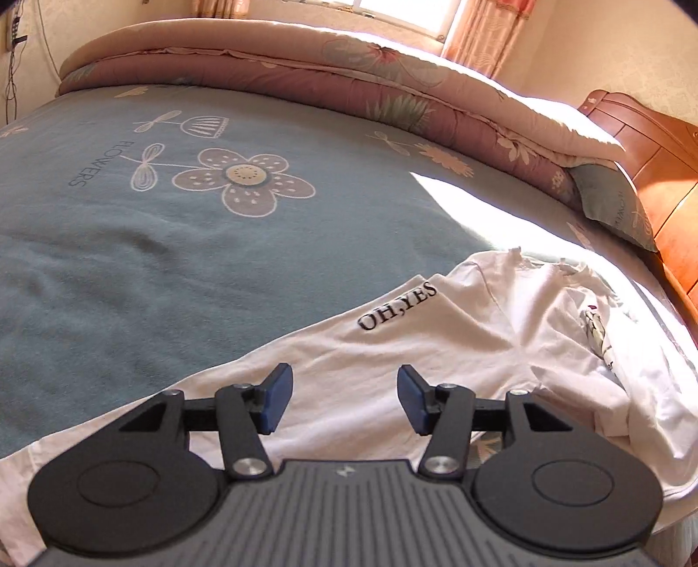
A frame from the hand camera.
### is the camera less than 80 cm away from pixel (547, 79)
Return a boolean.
False

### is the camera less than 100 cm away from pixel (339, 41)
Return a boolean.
True

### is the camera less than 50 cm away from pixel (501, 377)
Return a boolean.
True

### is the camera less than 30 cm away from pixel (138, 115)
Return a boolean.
False

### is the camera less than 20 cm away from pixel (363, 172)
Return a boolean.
False

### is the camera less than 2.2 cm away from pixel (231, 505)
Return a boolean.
False

